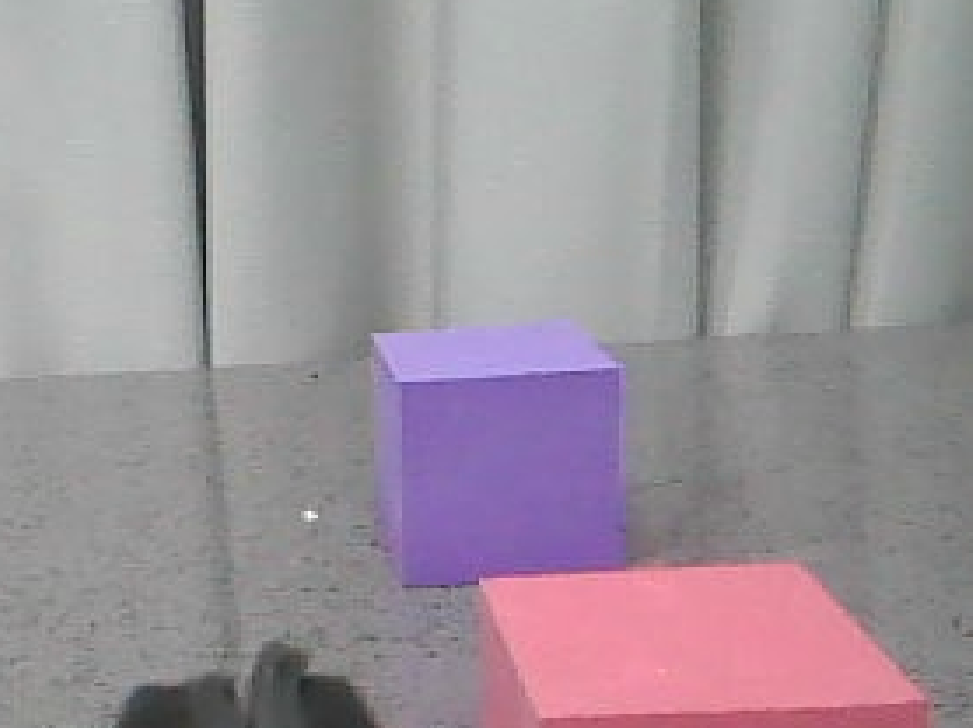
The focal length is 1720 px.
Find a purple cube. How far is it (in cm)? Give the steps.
Position in the image: (495, 418)
Edges: (380, 458), (621, 447)
Size in pixels = √((621 - 380)² + (458 - 447)²) = 241 px
Real size ≈ 6.5 cm
Distance from the camera = focal length · real size / size in pixels = 1720 · 6.5 / 241 = 46.4 cm
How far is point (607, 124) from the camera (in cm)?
70.4
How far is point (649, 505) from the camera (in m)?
0.533
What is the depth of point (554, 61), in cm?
70.1
